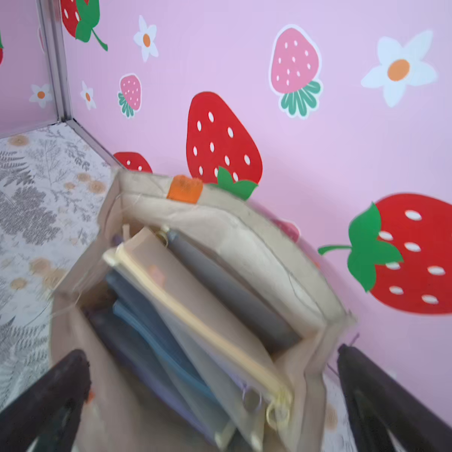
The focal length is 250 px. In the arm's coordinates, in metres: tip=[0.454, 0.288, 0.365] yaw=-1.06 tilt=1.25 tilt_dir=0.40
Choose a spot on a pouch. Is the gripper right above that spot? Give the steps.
Pouch: at (187, 297)
Going straight down, the gripper lands at: (130, 448)
Gap right in the image ≈ 0.018 m
Gap up in the image ≈ 0.103 m
Image right, in the arm's axes = (cos(yaw), sin(yaw)) = (cos(-1.06), sin(-1.06)) = (0.489, -0.872)
Image up, in the arm's axes = (-sin(yaw), cos(yaw)) = (0.872, 0.489)
Move = gap right × image right + gap up × image up = 0.018 × (0.489, -0.872) + 0.103 × (0.872, 0.489) = (0.099, 0.035) m
Target = tip + move = (0.454, 0.288) + (0.099, 0.035) = (0.553, 0.323) m
Distance to move = √(0.099² + 0.035²) = 0.105 m
Lined up (within 0.02 m)? 0.105 ≥ 0.02, so no
